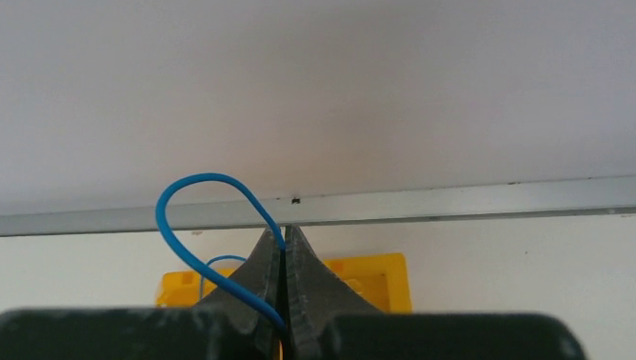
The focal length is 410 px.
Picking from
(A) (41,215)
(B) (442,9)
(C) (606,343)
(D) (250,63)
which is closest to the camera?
(B) (442,9)

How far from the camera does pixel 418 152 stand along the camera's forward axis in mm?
271

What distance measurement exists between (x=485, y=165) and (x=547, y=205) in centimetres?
5.3

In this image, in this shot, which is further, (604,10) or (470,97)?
(470,97)

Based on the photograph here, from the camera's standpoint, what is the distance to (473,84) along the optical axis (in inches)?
8.46

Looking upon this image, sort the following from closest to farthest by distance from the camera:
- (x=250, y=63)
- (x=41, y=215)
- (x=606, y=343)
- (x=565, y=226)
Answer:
(x=250, y=63) < (x=606, y=343) < (x=565, y=226) < (x=41, y=215)

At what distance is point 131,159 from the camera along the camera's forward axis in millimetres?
295

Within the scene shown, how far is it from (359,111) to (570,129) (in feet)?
0.396

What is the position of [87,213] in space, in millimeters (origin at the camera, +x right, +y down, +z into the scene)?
(-224, 33, 381)

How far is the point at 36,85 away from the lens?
0.735ft

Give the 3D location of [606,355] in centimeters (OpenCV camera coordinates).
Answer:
(16.2, 9.9, 24.1)

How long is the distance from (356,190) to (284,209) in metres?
0.062

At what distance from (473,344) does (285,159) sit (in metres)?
0.258

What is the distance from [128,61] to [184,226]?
0.180 m

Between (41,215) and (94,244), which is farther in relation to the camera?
(41,215)

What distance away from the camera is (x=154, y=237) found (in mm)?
346

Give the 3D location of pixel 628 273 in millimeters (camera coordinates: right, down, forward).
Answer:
(183, 55, 254)

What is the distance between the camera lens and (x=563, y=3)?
0.173 meters

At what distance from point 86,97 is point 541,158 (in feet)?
0.928

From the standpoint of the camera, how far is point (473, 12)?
177mm

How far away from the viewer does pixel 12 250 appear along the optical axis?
15.06 inches

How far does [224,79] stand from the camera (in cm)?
21.8

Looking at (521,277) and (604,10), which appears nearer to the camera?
(604,10)
